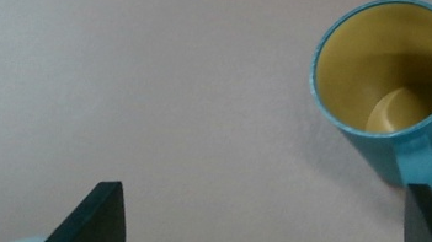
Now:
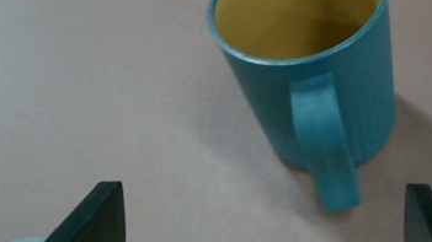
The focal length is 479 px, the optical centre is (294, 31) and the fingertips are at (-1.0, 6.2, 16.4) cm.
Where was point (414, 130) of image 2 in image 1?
out of view
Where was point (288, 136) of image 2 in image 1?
[392, 172]
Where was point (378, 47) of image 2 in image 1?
out of view
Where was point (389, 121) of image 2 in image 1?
out of view
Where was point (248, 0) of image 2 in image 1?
[337, 58]
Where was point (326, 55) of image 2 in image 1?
[422, 126]
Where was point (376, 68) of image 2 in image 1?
out of view
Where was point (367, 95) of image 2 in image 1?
out of view
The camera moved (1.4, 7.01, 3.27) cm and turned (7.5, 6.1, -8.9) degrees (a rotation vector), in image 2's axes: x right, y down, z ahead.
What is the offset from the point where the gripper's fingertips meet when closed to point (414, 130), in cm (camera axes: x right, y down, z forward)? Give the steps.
Match in image 1: out of view, so can't triangulate
Depth by eye: about 26.3 cm
Right of the camera = (x - centre x) * depth / focal length = (414 - 294) * 26.3 / 479 = 6.6 cm
Down from the camera = (y - centre y) * depth / focal length = (130 - 31) * 26.3 / 479 = 5.4 cm
From the fingertips = (right, down, depth) - fingertips = (6.6, 5.4, 26.3) - (-1.0, 6.2, 16.4) = (7.6, -0.8, 9.9) cm
Between the fingers? no
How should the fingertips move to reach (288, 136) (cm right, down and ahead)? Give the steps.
Match in image 1: (392, 172)
Lens distortion: small
With the camera's turn undone = (392, 172) rotated by (-7.5, -6.1, 8.9) degrees = (315, 251)
Disparity in y = 251 - 136 = 115 px
Pixels from centre = 251 - 31 = 220 px
Depth = (focal length * move down - pixels from centre * move ahead) / disparity = (479 * 7.01 - 220 * 3.27) / 115 = (3357.79 - 719.4) / 115 = 2638.39 / 115 = 22.9 cm
Right of the camera = (x - centre x) * depth / focal length = (288 - 294) * 22.9 / 479 = -0.3 cm
Down from the camera = (y - centre y) * depth / focal length = (136 - 31) * 22.9 / 479 = 5.0 cm
From the fingertips = (right, down, depth) - fingertips = (-0.3, 5.0, 22.9) - (-1.0, 6.2, 16.4) = (0.7, -1.2, 6.5) cm
Between the fingers? no
